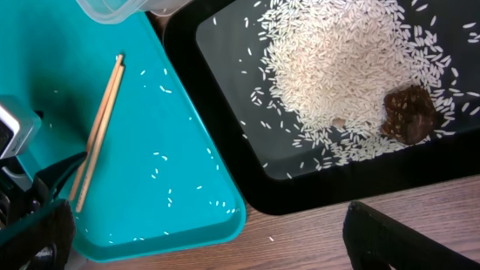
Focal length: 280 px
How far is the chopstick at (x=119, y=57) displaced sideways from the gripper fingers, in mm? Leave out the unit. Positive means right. -92
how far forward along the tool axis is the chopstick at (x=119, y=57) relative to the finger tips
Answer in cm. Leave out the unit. 21.5
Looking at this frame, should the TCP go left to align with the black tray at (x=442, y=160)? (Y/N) N
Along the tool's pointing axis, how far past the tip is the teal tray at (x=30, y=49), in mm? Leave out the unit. 267
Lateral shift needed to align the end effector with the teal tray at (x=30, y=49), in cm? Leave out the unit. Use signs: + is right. -21.6
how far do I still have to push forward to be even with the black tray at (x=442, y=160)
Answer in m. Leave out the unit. 0.103
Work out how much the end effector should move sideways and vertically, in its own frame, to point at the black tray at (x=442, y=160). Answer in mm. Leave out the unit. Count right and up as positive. (174, -48)
